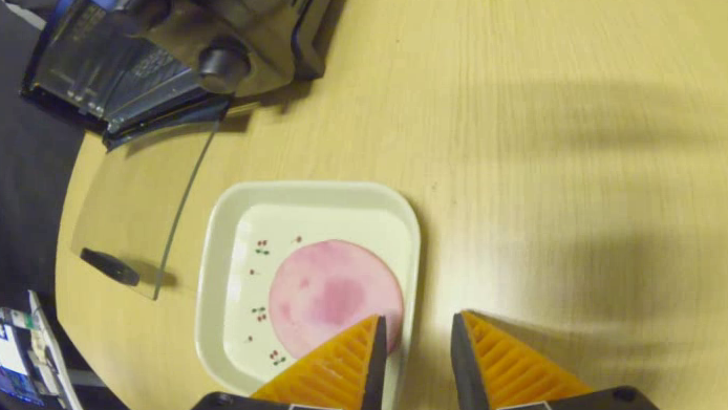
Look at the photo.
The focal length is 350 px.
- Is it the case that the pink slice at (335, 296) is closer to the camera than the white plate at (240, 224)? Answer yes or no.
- Yes.
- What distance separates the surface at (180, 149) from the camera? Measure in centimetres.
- 30.4 cm.
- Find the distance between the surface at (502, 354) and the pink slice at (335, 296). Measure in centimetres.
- 9.0 cm.
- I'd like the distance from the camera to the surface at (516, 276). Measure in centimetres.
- 13.4 cm.
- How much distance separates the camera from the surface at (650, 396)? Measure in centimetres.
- 8.3 cm.
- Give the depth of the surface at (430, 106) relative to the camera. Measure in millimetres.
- 180 mm.
